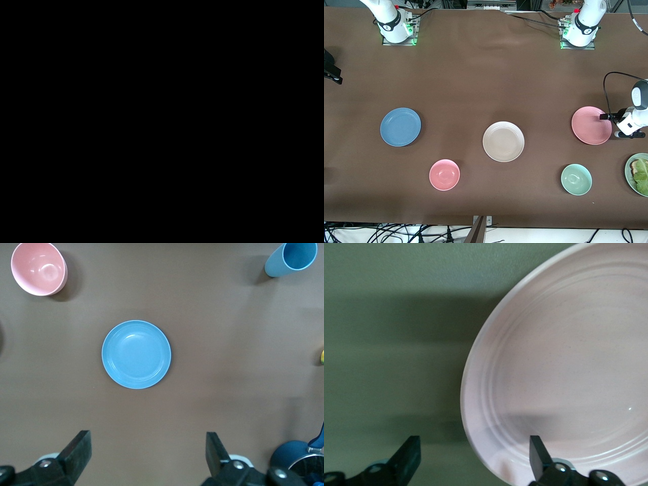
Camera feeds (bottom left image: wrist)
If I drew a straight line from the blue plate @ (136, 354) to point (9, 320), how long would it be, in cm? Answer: 38.8 cm
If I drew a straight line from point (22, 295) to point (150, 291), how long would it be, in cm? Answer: 36.9 cm
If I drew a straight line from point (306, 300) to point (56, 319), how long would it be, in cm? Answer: 72.6 cm
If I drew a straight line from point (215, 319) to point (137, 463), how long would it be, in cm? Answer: 52.0 cm
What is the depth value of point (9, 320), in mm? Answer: 569 mm
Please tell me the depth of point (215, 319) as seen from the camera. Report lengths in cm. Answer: 56.7 cm
